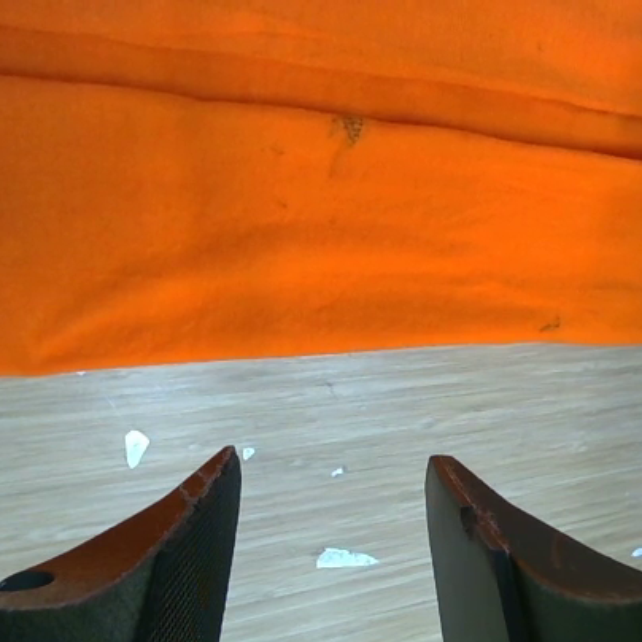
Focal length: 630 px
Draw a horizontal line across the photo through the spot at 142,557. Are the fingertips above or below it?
above

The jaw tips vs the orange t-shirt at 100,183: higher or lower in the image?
lower

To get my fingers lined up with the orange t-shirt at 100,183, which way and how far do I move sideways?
left 79 millimetres

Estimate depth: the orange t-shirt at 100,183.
207 millimetres

